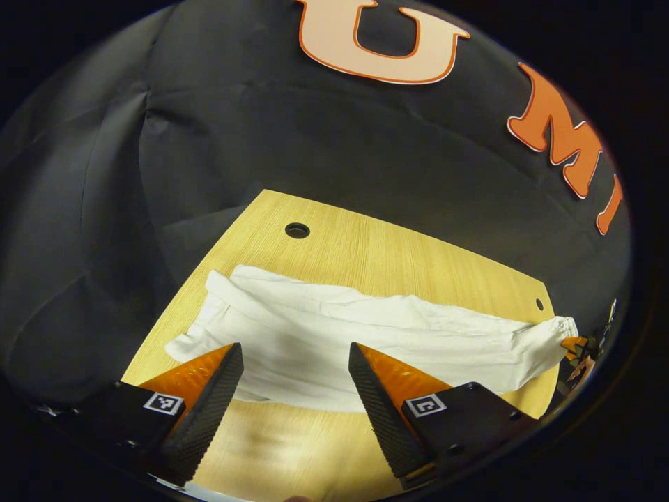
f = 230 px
* **the wooden table at x=380, y=258 distance from lens:** 37.5 centimeters
* **lens-to-spot at pixel x=337, y=235 distance:** 38.9 centimeters
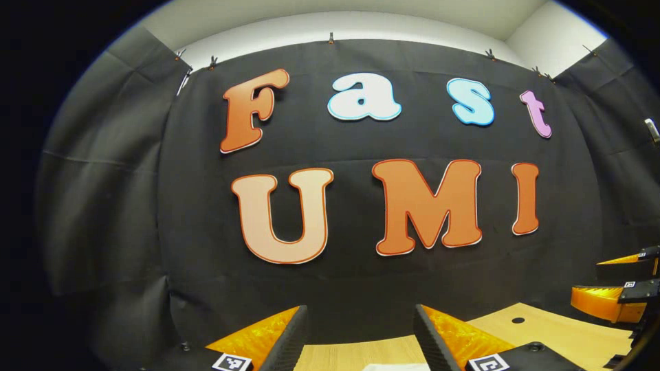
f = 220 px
* **the spot at pixel x=361, y=221 distance from lens:** 50.4 centimeters
* **lens-to-spot at pixel x=388, y=238 distance:** 49.4 centimeters
